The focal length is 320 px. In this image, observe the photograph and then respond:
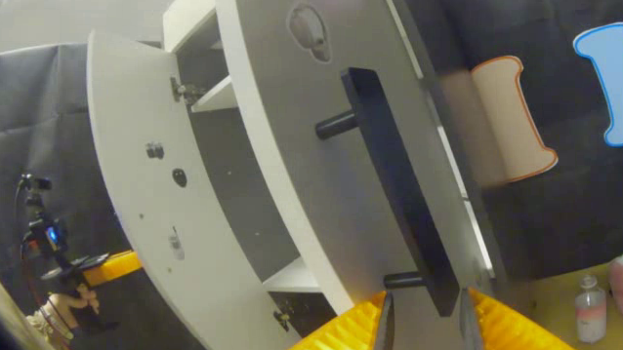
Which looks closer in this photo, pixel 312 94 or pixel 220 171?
pixel 312 94

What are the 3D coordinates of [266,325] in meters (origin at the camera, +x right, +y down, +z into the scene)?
(-0.114, 0.329, 0.563)

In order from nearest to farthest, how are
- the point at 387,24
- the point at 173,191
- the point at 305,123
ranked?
the point at 305,123
the point at 387,24
the point at 173,191

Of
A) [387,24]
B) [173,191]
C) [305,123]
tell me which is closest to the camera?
[305,123]

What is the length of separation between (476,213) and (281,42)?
25.8cm

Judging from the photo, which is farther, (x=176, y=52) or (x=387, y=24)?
(x=176, y=52)

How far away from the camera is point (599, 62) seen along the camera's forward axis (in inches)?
13.31

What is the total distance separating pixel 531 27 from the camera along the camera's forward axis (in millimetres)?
399

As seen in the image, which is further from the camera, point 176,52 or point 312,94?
point 176,52

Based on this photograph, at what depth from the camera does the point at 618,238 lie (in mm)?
402

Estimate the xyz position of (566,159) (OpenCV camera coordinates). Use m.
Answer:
(0.463, -0.030, 0.434)

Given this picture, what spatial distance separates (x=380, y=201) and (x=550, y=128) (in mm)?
478

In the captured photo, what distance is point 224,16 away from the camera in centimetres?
12.7

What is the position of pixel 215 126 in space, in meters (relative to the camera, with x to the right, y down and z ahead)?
(-0.222, -0.116, 0.678)

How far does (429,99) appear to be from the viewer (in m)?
0.297

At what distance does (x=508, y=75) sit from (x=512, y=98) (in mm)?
52

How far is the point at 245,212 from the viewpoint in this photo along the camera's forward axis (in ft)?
2.178

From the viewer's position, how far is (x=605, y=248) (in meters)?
0.425

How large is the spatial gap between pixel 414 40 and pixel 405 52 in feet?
0.059

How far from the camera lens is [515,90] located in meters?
0.456

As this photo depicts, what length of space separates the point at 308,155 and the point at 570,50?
550mm

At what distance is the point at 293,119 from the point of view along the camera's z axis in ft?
0.456

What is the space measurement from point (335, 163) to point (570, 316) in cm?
64.1
